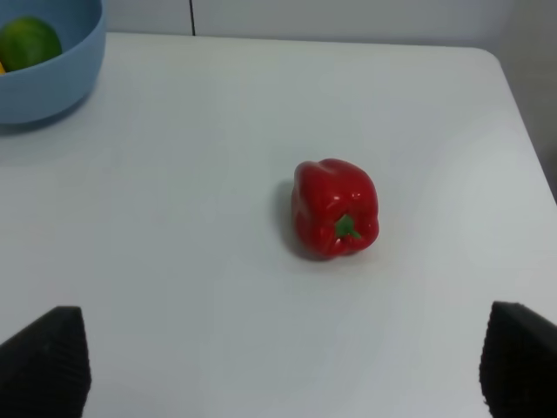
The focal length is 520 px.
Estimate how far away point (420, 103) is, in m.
0.594
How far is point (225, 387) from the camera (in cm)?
38.4
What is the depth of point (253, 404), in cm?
37.6
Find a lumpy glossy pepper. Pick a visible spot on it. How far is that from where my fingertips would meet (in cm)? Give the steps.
Where the fingertips would meet: at (297, 346), depth ≈ 12.0 cm
Lumpy glossy pepper: at (337, 210), depth ≈ 42.4 cm
Ahead = object depth − fingertip depth = 42.4 − 12.0 = 30.4 cm
Right of the fingertips ≈ 4.5 cm
Down from the fingertips ≈ -3.2 cm
Total distance = √(ahead² + right² + down²) = √(30.4² + 4.5² + (-3.2)²) = 30.9 cm
